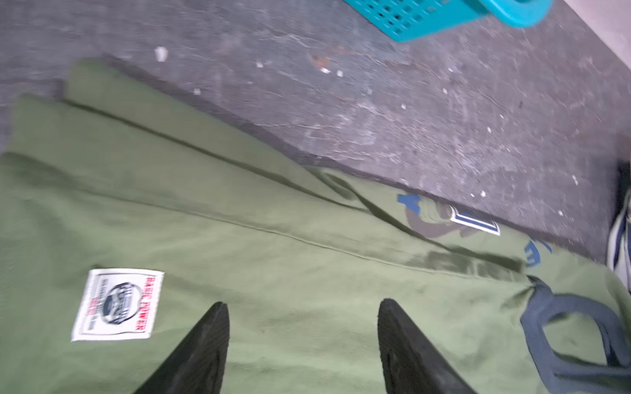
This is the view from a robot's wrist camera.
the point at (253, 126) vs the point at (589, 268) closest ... the point at (253, 126)
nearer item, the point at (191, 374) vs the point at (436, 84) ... the point at (191, 374)
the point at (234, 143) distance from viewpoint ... 19 centimetres
